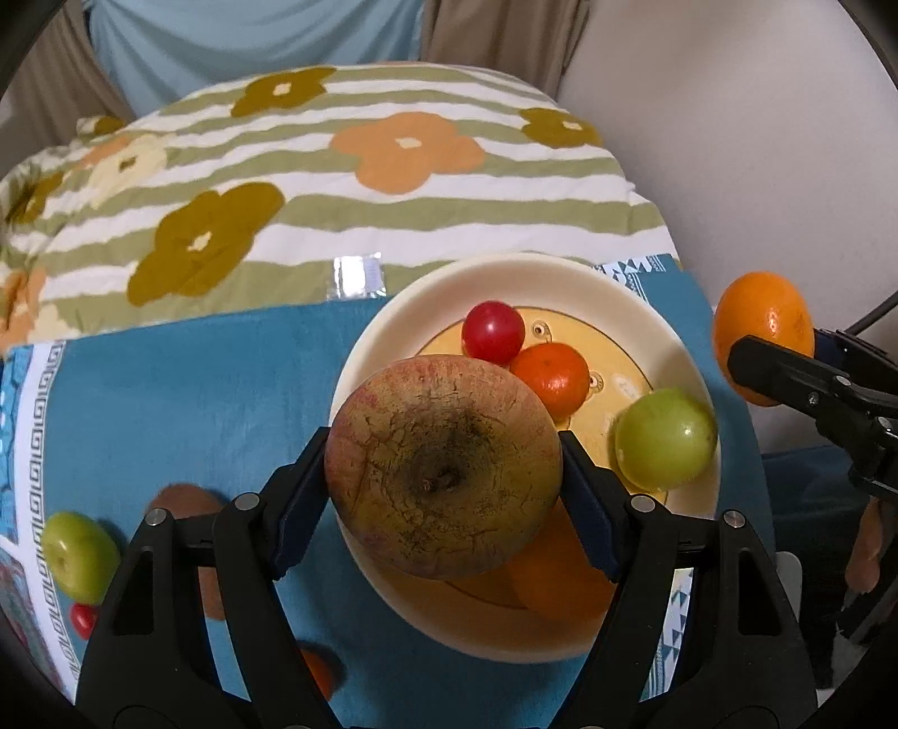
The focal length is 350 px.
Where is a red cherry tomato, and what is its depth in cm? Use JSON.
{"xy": [493, 331], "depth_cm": 16.1}
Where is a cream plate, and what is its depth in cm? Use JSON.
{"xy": [505, 275], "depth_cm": 18.1}
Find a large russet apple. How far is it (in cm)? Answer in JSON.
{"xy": [444, 469], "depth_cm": 8.0}
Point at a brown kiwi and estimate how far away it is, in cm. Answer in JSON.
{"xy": [183, 499], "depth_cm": 10.4}
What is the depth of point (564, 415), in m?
0.154
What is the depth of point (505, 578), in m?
0.129
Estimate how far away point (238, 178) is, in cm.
48.1
